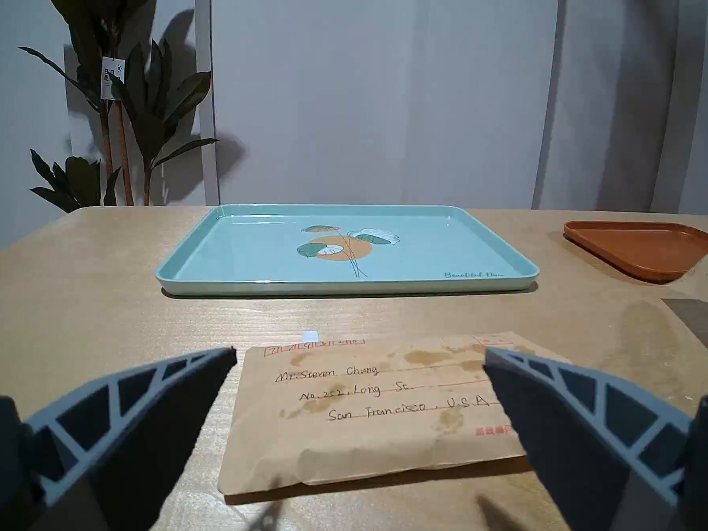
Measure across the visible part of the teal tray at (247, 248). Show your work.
Actual size ≈ 34.4 cm
Edges: (174, 250), (516, 250)
Apparent size = 516 − 174 = 342 px
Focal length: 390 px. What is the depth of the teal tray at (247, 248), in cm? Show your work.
Depth = focal length × actual size ÷ apparent size = 390 × 34.4 ÷ 342 = 39.2 cm
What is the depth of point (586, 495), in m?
0.07
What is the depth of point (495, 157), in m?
1.50
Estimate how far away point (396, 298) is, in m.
0.32
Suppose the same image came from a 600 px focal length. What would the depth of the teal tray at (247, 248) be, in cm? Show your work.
Depth = focal length × actual size ÷ apparent size = 600 × 34.4 ÷ 342 = 60.4 cm
